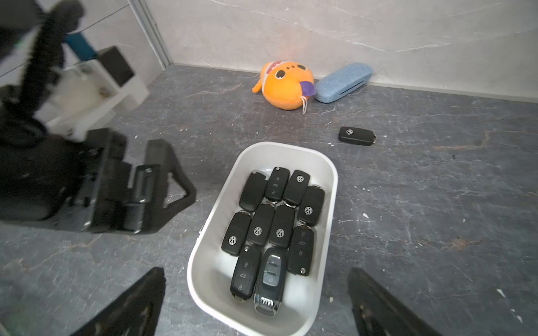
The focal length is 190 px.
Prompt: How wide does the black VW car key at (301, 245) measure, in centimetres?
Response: Looks like 3.4cm.

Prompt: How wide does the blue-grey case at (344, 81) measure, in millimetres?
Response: I'd estimate 59mm.

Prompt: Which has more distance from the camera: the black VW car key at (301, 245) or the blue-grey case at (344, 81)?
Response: The farther one is the blue-grey case.

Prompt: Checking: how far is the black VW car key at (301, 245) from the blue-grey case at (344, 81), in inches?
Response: About 14.6in, straight-line.

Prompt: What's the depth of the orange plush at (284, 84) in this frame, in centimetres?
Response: I'd estimate 40.1cm.

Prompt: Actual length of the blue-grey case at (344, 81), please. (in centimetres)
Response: I'd put the blue-grey case at (344, 81) at 15.7cm.

